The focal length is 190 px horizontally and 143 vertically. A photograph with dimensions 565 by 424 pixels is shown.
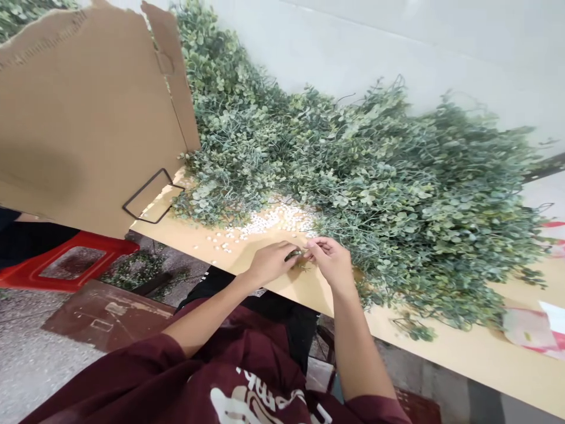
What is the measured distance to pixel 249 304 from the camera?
50.2 centimetres

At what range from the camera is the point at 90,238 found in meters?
0.659

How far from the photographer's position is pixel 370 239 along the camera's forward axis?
1.486 feet

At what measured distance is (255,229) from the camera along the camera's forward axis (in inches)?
18.12

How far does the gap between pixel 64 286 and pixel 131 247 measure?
0.377m

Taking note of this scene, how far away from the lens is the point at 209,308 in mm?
312

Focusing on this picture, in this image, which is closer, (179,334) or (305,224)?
(179,334)

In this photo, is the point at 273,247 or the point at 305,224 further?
the point at 305,224

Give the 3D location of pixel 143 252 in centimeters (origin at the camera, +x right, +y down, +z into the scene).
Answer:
(-83.0, 32.7, 98.8)

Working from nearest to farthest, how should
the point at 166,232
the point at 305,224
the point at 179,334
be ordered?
the point at 179,334
the point at 166,232
the point at 305,224

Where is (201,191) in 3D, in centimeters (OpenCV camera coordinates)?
(-16.3, -5.3, 35.0)

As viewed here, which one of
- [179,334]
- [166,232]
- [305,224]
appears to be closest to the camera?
[179,334]

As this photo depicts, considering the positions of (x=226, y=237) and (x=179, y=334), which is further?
(x=226, y=237)

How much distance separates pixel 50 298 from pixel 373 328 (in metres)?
1.495

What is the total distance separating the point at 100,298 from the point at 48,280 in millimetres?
369

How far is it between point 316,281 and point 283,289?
0.269 feet

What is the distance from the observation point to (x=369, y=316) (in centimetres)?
43.9

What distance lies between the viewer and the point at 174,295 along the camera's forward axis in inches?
37.11

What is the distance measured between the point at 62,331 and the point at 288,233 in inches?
27.17

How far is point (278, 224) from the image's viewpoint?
1.597 ft

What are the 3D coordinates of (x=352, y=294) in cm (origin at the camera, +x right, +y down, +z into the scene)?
(12.0, 19.4, 35.4)

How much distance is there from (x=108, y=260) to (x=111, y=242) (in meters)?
0.155

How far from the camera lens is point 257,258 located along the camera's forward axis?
384 mm
